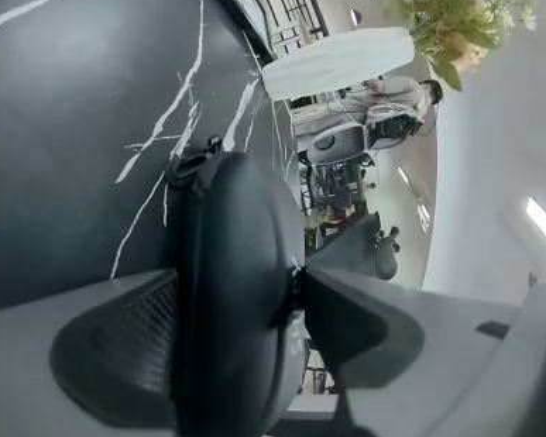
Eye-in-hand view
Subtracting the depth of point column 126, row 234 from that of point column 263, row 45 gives 17.0 centimeters.
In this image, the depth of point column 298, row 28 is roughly 134.9 centimeters.
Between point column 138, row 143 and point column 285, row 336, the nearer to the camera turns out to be point column 138, row 143.
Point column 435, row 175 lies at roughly 284.2 centimeters from the camera.
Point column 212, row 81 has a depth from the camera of 14.5 centimeters.
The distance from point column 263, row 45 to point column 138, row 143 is 28.3 centimeters.
